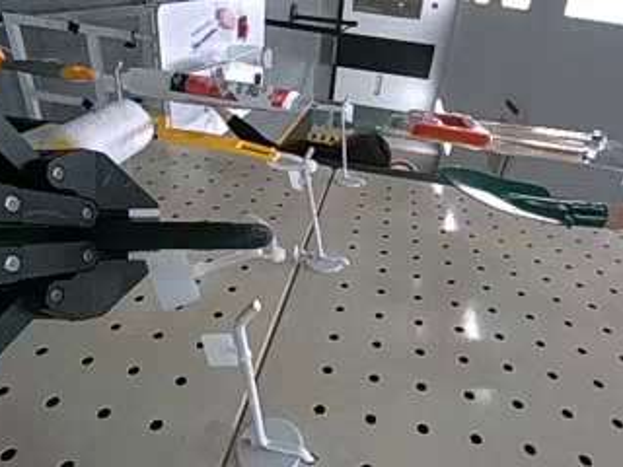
> what's the real distance the surface at x=145, y=213 to the surface at x=549, y=113
(in millimetres)
3876 millimetres.
> Can you measure the surface at x=203, y=419 to the surface at x=421, y=195 in millimetres?
357 millimetres.
> If you measured from the camera, would the surface at x=549, y=113 or the surface at x=203, y=419 be closer?
The surface at x=203, y=419.
> Can you tell how far the surface at x=145, y=213 is from the camera in millimetres?
149 millimetres.
> What distance is the surface at x=610, y=146 from the camera at in millimetres?
440 millimetres.
> Camera-to-surface at x=540, y=419 range in millimetres?
241 millimetres.
> Which is farther away in this picture, the surface at x=234, y=403 or the surface at x=421, y=195?
The surface at x=421, y=195.
> What distance separates the surface at x=234, y=403 from the surface at x=610, y=146 in millimetres?
459 millimetres.
